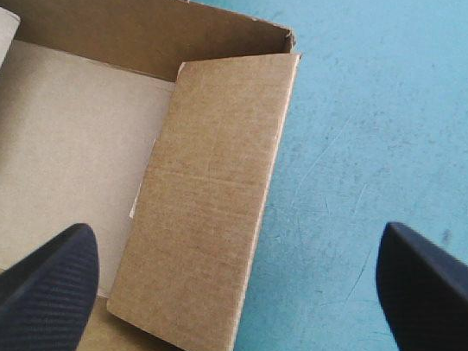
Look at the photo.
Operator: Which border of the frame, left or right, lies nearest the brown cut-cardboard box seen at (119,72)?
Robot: Left
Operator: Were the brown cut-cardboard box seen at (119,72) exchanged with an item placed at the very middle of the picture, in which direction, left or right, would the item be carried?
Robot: Left
